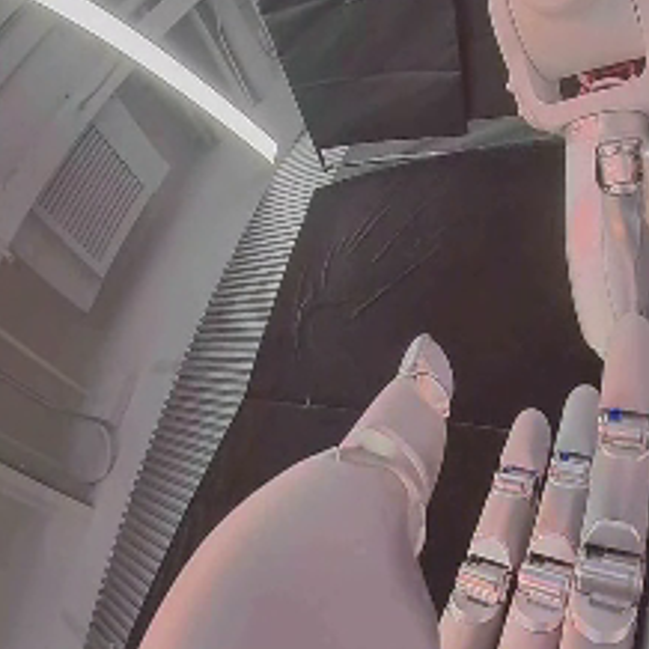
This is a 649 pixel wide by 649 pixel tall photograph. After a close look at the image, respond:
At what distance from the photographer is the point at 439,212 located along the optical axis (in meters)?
1.16

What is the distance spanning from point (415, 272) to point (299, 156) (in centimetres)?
109.7

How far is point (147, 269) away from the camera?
2091 mm

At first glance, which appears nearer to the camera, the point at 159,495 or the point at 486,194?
the point at 486,194

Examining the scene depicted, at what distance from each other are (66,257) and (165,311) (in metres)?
0.56

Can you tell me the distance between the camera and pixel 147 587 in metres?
1.19

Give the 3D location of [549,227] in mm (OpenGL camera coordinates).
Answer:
(531, 218, -911)

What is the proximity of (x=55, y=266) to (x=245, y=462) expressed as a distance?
4.706ft

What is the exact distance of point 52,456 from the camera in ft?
5.75

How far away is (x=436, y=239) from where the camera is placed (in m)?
1.11

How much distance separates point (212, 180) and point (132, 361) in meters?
0.95

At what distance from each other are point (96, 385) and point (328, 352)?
1355 mm

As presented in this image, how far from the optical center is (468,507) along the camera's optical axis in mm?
678

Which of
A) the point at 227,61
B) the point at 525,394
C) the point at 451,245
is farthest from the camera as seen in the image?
the point at 227,61

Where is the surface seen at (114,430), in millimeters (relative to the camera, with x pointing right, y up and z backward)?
(-970, -328, -1741)

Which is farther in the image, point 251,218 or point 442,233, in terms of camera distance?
point 251,218

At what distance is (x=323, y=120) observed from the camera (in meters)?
1.48

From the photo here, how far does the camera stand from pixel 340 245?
1.35 metres

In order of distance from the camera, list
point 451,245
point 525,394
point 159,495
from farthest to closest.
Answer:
point 159,495, point 451,245, point 525,394

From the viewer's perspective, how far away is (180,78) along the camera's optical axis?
5.464 feet

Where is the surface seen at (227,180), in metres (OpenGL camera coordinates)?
(-0.542, 0.660, -2.302)

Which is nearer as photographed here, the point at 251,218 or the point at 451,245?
the point at 451,245

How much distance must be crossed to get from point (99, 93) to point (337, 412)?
1.70 metres
